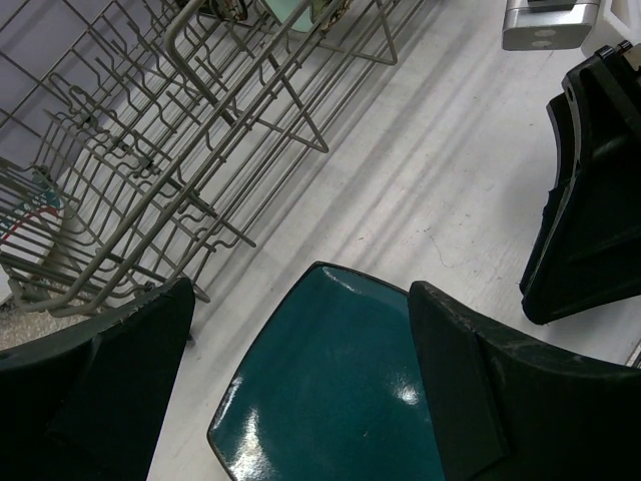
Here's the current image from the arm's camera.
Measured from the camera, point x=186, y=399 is 355 mm away.
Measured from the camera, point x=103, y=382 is 88 mm away.
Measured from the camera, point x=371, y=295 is 303 mm away.
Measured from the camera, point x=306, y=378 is 300 mm away.
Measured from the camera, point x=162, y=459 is 341 mm away.
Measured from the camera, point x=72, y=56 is 562 mm away.
